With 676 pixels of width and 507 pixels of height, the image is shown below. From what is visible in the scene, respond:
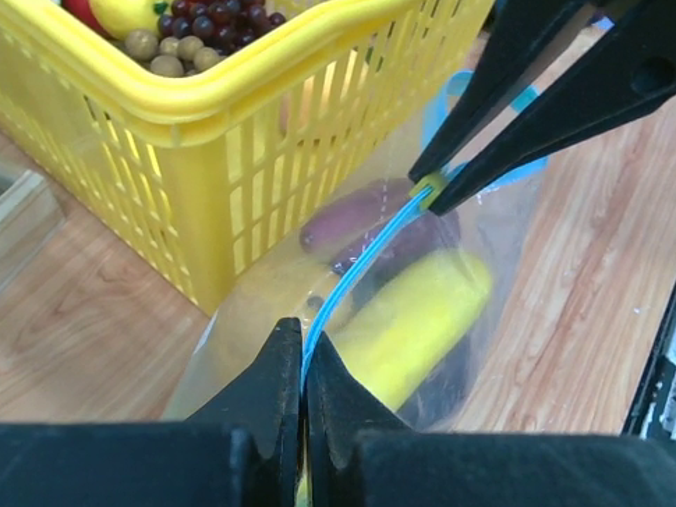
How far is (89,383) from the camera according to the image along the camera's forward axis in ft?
1.166

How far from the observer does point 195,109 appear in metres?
0.176

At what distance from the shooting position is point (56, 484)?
3.1 cm

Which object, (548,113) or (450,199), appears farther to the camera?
(450,199)

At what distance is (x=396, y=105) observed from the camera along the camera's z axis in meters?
0.364

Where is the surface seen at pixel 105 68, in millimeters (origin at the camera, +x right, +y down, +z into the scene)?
(-77, -61, 176)

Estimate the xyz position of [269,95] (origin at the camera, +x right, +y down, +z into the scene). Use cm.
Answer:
(-2.6, -6.0, 20.6)

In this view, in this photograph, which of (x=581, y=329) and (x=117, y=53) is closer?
(x=117, y=53)

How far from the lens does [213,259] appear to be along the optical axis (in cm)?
29.9

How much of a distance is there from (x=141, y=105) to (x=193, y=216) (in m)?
0.087

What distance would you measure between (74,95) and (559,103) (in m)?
0.210

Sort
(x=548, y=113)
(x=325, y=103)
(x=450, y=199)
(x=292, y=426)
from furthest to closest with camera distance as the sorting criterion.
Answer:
(x=325, y=103)
(x=450, y=199)
(x=548, y=113)
(x=292, y=426)

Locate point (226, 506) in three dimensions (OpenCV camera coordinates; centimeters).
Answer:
(-0.7, 1.6, 3.4)

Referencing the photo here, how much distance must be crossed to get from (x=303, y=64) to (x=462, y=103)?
0.077m

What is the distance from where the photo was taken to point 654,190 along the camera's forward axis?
523 millimetres

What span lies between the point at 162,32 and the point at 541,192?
36.6 cm

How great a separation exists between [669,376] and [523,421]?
0.126 metres

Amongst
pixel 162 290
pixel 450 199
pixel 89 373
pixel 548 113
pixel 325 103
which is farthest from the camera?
pixel 162 290

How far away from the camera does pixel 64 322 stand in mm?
378

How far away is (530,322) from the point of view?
1.391ft

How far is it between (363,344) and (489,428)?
220mm

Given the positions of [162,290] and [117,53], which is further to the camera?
[162,290]

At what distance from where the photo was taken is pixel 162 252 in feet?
1.122
